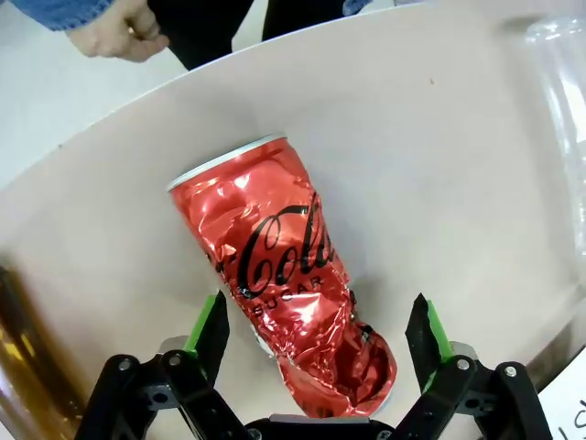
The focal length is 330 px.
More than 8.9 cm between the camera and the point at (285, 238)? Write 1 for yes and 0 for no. 1
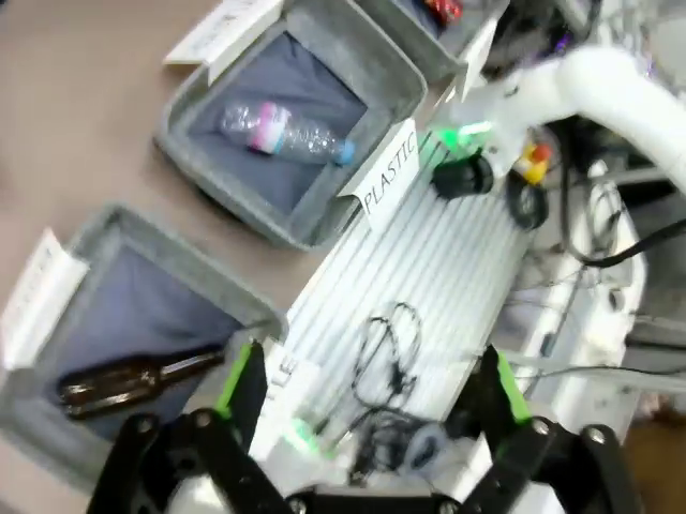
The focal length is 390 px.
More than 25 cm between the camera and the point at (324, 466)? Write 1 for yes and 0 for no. 1
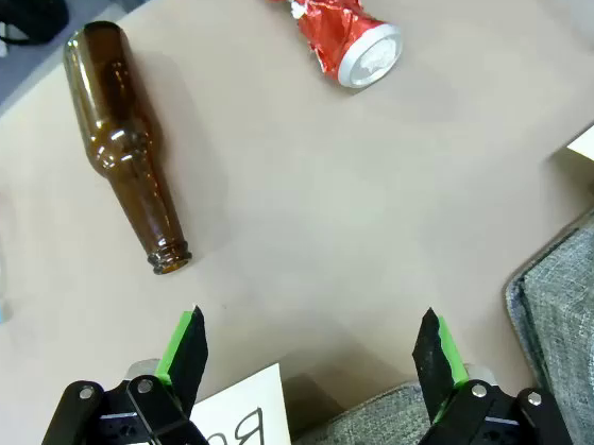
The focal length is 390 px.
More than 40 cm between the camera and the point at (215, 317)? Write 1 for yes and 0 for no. 0
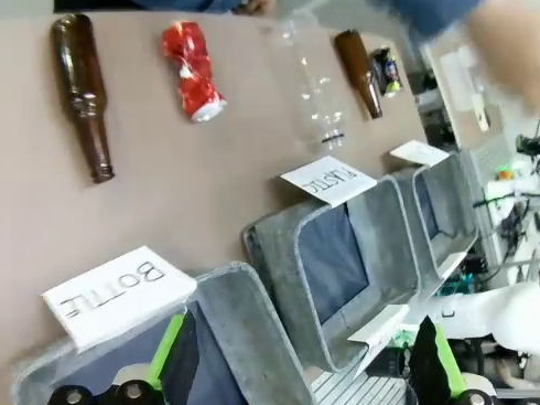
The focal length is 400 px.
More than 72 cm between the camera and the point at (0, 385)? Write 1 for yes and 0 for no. 0
